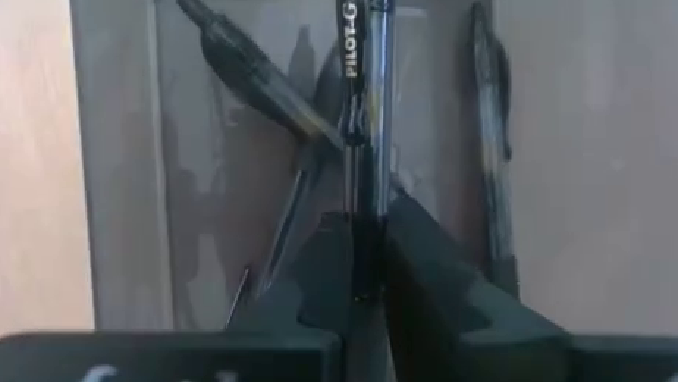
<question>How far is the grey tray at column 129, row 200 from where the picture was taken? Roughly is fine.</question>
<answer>16 centimetres</answer>
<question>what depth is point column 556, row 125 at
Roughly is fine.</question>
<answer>18 centimetres</answer>
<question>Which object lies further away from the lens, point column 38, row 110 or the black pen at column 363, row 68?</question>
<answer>point column 38, row 110</answer>
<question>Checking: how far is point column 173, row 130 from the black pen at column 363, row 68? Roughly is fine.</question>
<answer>8 centimetres</answer>
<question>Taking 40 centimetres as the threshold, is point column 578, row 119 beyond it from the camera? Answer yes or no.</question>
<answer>no</answer>
